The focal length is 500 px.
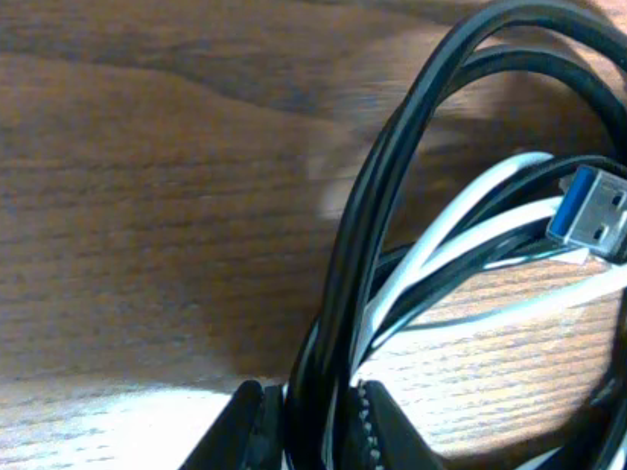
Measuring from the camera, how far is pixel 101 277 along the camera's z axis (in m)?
0.088

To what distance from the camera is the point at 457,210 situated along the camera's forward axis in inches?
3.67

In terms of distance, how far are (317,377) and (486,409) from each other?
60 millimetres

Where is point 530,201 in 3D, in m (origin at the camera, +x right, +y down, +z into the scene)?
(0.044, -0.007, 0.100)

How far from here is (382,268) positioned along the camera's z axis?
0.312ft

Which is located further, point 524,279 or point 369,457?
point 524,279

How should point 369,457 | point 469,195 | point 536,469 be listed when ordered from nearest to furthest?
1. point 369,457
2. point 469,195
3. point 536,469

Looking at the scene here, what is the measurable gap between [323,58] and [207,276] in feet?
0.147

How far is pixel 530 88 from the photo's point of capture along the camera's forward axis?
3.93 inches

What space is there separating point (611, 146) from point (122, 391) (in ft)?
0.375

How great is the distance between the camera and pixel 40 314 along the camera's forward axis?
8.7cm

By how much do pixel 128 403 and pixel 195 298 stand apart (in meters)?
0.025

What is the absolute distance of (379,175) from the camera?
0.080 metres

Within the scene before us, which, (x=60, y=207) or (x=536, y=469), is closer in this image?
(x=60, y=207)

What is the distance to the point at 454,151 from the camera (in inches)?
3.93

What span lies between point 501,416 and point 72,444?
10.0 centimetres

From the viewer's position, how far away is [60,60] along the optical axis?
7.6cm

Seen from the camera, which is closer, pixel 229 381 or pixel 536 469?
pixel 229 381

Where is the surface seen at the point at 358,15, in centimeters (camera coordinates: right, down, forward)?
(0.8, -3.8, 8.6)

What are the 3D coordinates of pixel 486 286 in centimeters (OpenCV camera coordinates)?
(3.9, 1.2, 11.2)

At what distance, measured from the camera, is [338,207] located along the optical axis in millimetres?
96

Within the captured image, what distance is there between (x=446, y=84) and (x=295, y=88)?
0.026 metres

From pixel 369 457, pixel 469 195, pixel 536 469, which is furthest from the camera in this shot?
pixel 536 469
